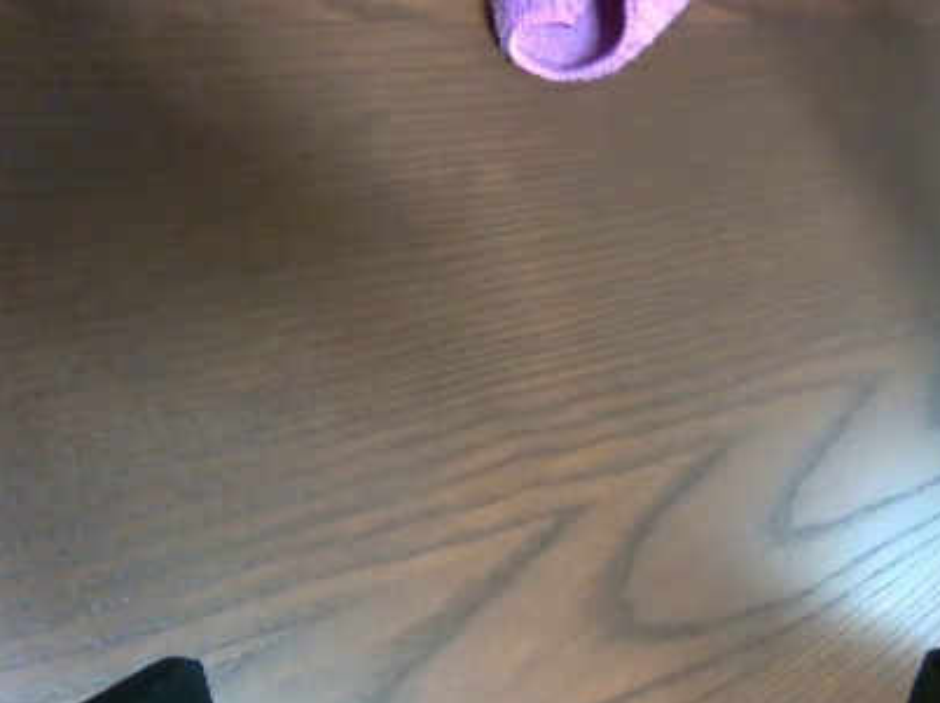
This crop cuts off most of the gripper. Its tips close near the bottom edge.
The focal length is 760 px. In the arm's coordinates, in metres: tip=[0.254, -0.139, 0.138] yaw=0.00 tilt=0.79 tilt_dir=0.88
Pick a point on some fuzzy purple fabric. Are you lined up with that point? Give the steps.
Fuzzy purple fabric: pixel (569, 38)
Spot straight below the gripper: (263, 586)
Offset right in the picture ≈ 0.100 m
Offset up in the picture ≈ 0.204 m
Picture right, in the arm's axes = (cos(yaw), sin(yaw)) = (cos(0.00), sin(0.00)) = (1.000, 0.000)
Picture up, in the arm's axes = (-sin(yaw), cos(yaw)) = (0.000, 1.000)
Move = offset right · picture right + offset up · picture up = 0.100 · (1.000, 0.000) + 0.204 · (0.000, 1.000) = (0.100, 0.204) m
New position = tip + move = (0.254, -0.139) + (0.100, 0.204) = (0.354, 0.065) m
Distance to move = √(0.100² + 0.204²) = 0.227 m
Lined up (within 0.02 m)? 0.227 ≥ 0.02, so no
